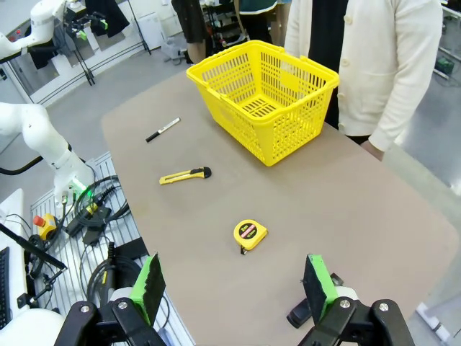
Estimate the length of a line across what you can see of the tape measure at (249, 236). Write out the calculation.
True span ≈ 5.9 cm
Opposite edges: (237, 224), (257, 244)
Span in the image = √((257 − 237)² + (244 − 224)²) = 28 px
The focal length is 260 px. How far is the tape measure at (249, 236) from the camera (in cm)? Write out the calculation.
Depth = focal length × true span / span in the image = 260 × 5.9 / 28 = 54.8 cm
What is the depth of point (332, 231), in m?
0.52
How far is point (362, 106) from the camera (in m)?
0.67
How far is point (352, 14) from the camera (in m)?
0.50
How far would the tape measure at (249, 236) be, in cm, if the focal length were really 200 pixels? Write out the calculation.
Depth = focal length × true span / span in the image = 200 × 5.9 / 28 = 42.1 cm
